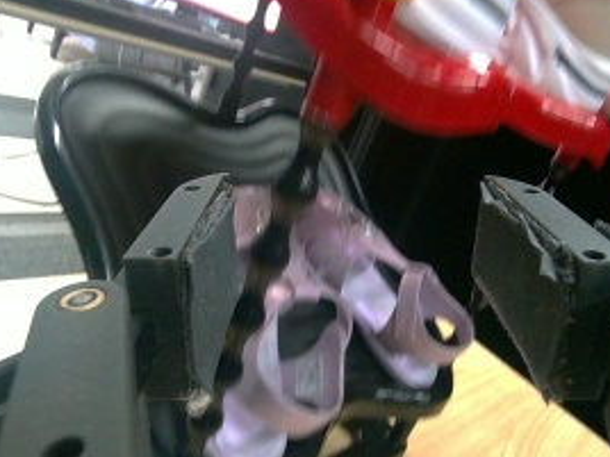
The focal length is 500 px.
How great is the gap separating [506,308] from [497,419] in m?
0.520

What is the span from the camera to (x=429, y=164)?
60.42 inches

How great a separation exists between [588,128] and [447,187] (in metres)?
1.272

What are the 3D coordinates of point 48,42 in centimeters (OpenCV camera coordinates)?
(-168.9, -123.5, 329.6)

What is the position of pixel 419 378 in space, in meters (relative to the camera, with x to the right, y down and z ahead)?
(0.085, 0.111, 0.363)

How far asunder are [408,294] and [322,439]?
11.1 centimetres

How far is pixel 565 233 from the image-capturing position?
82mm

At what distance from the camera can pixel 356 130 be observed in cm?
161.4

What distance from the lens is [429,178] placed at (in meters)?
1.547

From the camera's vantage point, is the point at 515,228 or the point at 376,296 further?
the point at 376,296

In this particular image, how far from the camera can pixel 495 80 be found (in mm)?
179

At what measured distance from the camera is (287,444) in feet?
0.867

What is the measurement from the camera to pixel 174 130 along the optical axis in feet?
1.207

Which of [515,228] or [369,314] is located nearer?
[515,228]

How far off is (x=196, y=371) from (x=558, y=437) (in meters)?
0.609

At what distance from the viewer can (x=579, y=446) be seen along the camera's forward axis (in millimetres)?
560
